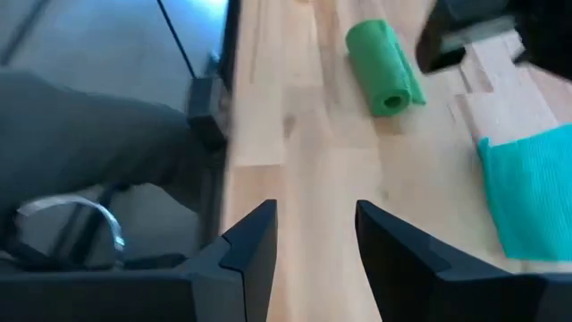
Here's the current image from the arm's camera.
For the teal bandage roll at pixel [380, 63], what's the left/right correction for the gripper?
73 millimetres to the right
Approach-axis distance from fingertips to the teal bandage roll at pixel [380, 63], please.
approximately 193 millimetres
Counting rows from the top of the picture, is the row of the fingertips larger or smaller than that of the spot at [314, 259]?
smaller
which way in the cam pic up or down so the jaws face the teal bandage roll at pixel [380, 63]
up
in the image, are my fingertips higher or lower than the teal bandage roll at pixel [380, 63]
lower
